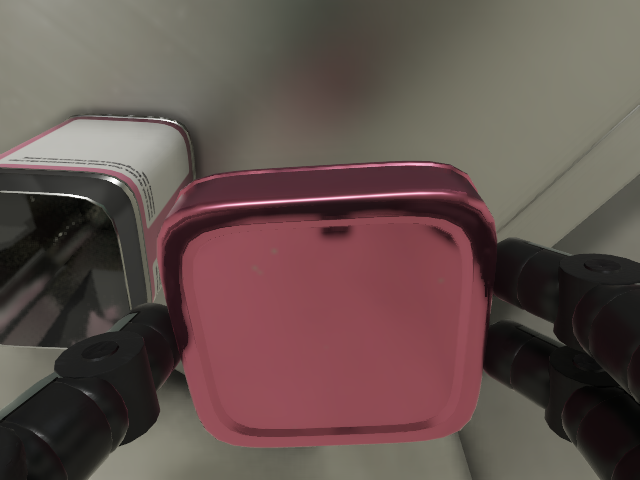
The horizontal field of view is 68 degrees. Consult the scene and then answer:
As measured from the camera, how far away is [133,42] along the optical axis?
0.25m

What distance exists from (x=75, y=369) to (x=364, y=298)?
63mm

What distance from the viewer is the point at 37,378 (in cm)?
31.0

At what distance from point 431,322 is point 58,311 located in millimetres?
190

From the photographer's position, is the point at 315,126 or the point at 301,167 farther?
the point at 315,126

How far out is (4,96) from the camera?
26.7 cm

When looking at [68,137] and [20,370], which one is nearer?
[68,137]

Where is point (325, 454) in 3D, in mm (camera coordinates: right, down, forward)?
(5, 197, 438)

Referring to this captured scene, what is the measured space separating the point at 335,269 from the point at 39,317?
0.592 feet

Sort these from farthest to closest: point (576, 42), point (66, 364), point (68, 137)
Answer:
point (576, 42) → point (68, 137) → point (66, 364)

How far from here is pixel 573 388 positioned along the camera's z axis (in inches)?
3.97

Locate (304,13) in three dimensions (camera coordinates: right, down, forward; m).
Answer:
(-0.008, -0.117, 0.247)

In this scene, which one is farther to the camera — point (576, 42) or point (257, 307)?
point (576, 42)

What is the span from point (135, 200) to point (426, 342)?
5.28 inches

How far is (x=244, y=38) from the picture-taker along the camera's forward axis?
0.25m

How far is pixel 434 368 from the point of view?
12.1 cm

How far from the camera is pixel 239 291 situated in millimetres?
110

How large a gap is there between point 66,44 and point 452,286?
24.9 centimetres

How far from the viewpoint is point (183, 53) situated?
0.26 metres

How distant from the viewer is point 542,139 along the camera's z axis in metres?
0.28

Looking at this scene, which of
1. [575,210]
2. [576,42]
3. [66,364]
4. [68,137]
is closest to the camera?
[66,364]

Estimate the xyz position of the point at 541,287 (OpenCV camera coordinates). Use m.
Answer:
(0.048, 0.010, 0.103)

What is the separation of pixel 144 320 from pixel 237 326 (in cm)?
2.3
